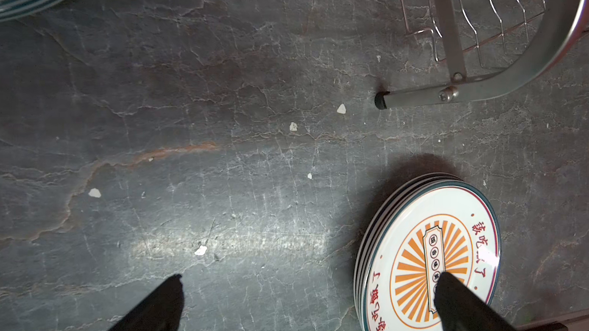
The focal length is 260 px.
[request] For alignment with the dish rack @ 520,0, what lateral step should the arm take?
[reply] right 10.1 inches
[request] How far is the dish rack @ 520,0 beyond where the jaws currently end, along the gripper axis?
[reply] 11.3 inches
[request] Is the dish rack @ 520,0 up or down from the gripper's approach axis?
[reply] up
